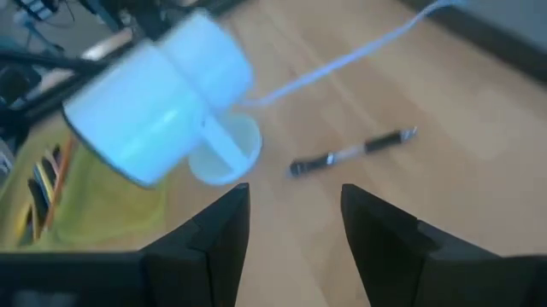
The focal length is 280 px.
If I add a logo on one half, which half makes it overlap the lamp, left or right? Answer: left
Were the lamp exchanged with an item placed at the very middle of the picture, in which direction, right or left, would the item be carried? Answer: left
